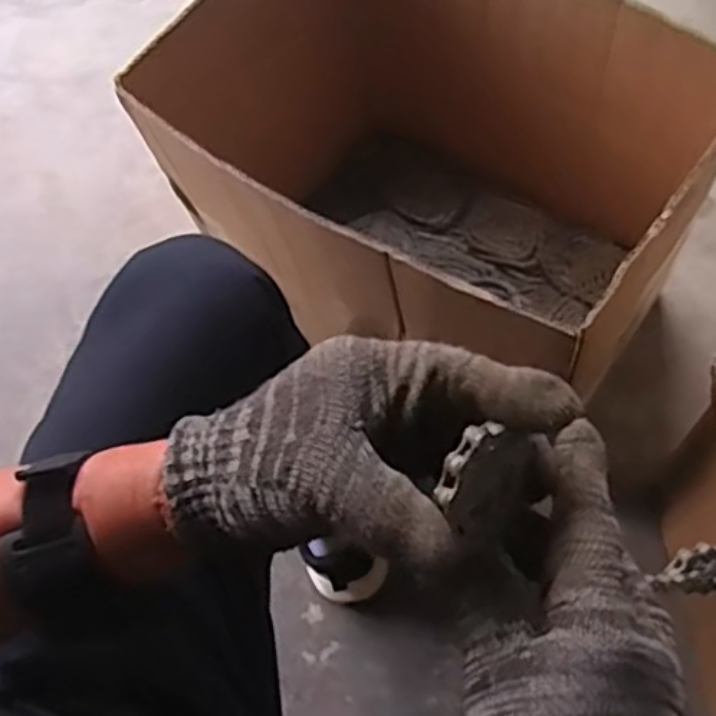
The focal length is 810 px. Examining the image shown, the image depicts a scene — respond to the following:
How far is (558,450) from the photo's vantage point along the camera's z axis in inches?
13.48

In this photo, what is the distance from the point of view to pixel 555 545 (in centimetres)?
31.7

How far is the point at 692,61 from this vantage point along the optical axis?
0.653 meters

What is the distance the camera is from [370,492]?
0.972ft

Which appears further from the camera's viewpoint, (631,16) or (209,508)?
(631,16)

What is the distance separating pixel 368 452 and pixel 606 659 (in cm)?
11.4

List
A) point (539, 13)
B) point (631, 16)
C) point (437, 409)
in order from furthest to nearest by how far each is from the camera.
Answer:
point (539, 13), point (631, 16), point (437, 409)

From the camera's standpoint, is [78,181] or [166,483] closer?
[166,483]

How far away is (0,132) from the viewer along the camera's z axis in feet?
3.895

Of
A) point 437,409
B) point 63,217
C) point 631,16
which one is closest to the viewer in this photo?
point 437,409

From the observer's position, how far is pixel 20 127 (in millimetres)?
1188

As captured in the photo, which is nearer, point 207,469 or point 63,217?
point 207,469

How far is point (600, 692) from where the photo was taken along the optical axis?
284 mm

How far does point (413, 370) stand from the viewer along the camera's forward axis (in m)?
0.320

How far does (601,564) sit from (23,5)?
1.337 metres

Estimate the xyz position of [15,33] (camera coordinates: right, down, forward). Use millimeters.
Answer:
(-529, -502, 1282)

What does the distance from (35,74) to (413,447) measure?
116.1cm

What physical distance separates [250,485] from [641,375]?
79.1cm

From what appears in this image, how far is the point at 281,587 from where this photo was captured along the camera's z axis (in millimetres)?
902

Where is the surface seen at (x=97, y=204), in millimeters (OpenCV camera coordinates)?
(-359, -212, 1142)

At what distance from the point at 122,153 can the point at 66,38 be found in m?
0.257

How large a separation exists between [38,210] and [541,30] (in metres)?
0.731

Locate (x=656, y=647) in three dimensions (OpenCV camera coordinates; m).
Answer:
(0.111, 0.108, 0.297)
